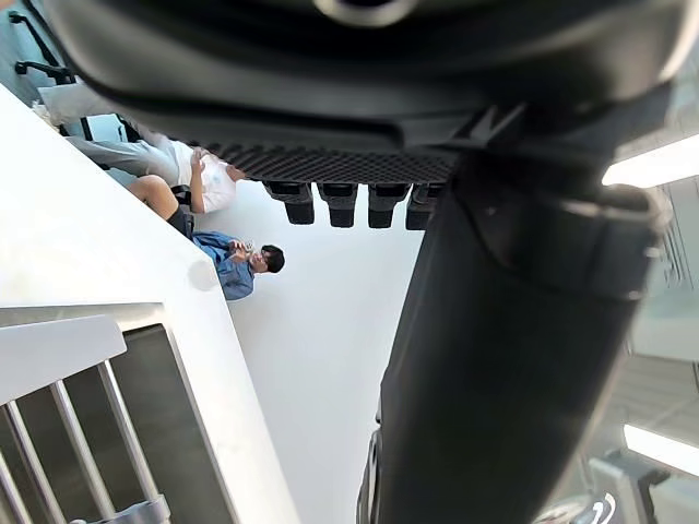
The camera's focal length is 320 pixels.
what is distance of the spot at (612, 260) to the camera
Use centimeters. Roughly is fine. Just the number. 4
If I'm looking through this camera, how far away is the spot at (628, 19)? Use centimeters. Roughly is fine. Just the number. 3
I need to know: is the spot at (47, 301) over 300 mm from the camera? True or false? False.
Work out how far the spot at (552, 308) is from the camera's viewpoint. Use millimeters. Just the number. 46
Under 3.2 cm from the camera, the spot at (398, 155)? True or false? False.
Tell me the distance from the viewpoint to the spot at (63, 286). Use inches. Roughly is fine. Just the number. 8
